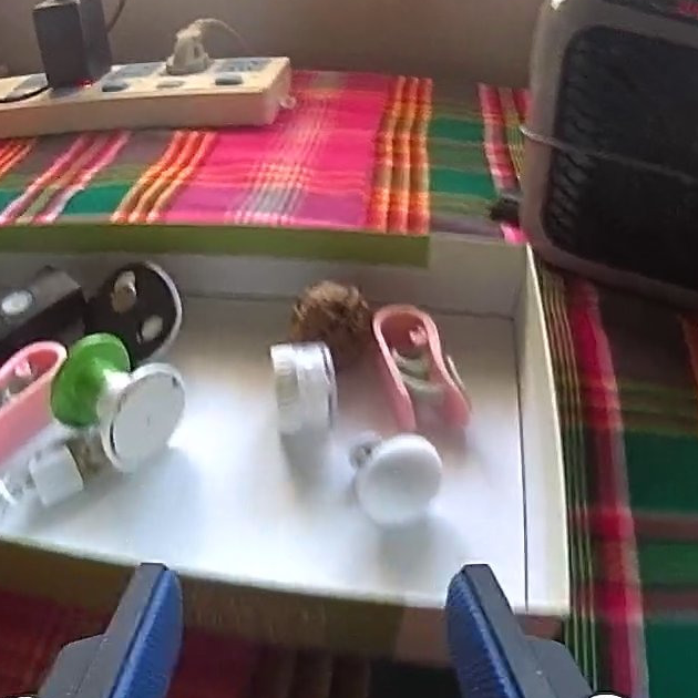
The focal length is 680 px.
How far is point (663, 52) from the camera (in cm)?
19.7
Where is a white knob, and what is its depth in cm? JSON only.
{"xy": [401, 469], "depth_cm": 18.4}
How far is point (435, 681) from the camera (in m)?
0.16
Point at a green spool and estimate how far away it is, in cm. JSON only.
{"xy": [100, 353], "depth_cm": 21.2}
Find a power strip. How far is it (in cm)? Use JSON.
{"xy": [242, 89], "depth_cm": 39.5}
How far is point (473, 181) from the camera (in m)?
0.35
